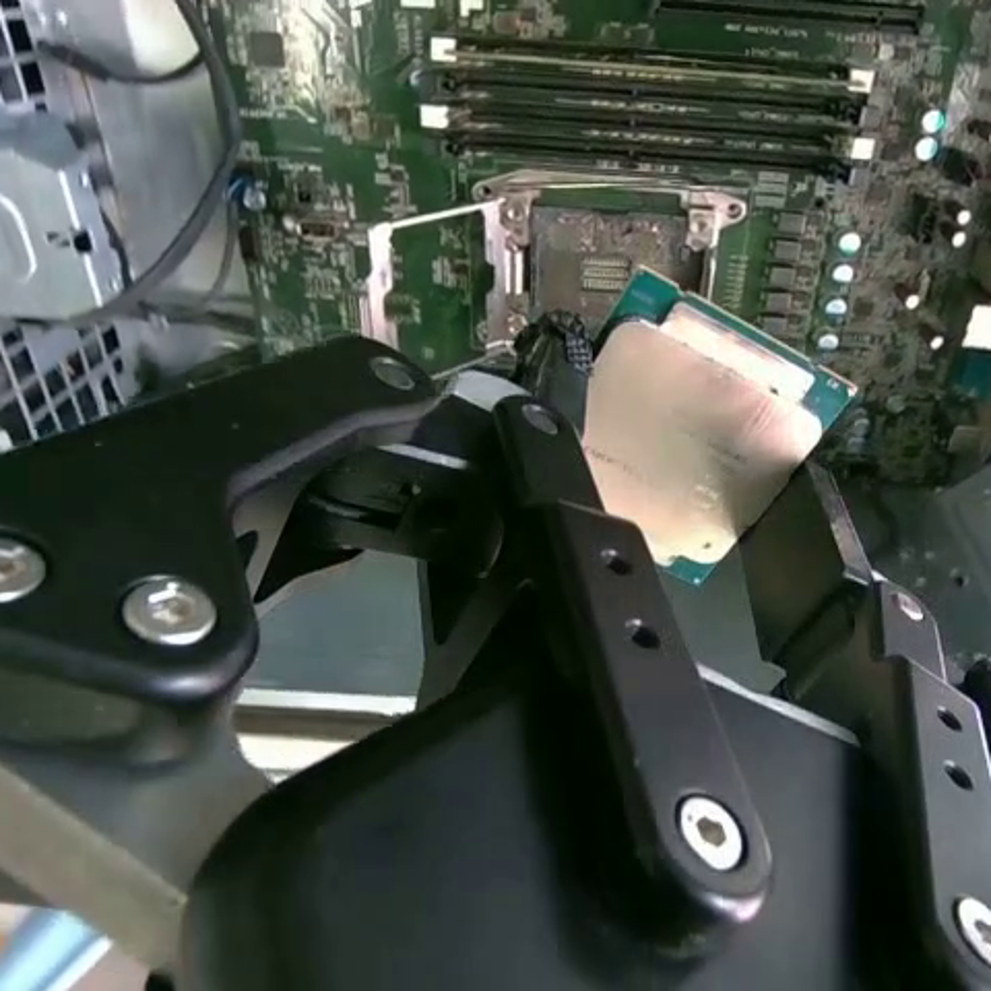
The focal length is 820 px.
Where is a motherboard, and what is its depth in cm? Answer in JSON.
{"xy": [469, 166], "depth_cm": 30.1}
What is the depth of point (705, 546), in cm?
16.6
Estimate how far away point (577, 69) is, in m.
0.281
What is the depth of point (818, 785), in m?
0.085
